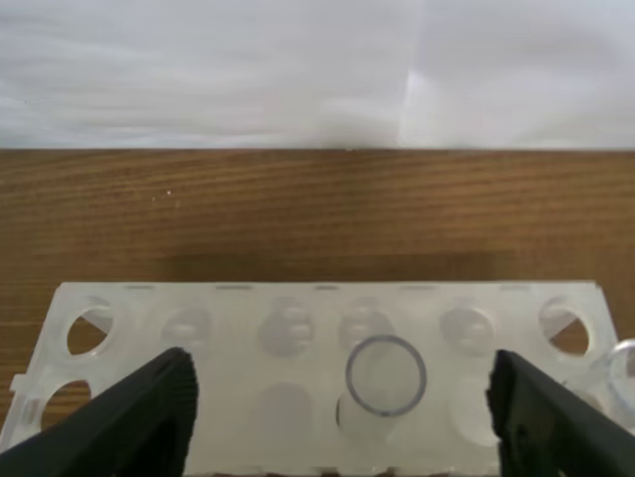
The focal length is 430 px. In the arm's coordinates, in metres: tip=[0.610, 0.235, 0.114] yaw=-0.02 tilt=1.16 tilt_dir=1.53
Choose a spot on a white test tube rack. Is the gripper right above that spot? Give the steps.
White test tube rack: at (315, 365)
Where the gripper would land: (347, 404)
Gap right in the image ≈ -0.010 m
Gap up in the image ≈ 0.011 m
Image right, in the arm's axes = (cos(yaw), sin(yaw)) = (cos(-0.02), sin(-0.02)) = (1.000, -0.020)
Image up, in the arm's axes = (-sin(yaw), cos(yaw)) = (0.020, 1.000)
Move = gap right × image right + gap up × image up = -0.010 × (1.000, -0.020) + 0.011 × (0.020, 1.000) = (-0.010, 0.011) m
Target = tip + move = (0.610, 0.235) + (-0.010, 0.011) = (0.600, 0.246) m
Length of the move = √((-0.010)² + 0.011²) = 0.015 m
Lined up (within 0.02 m)? 0.015 < 0.02, so yes
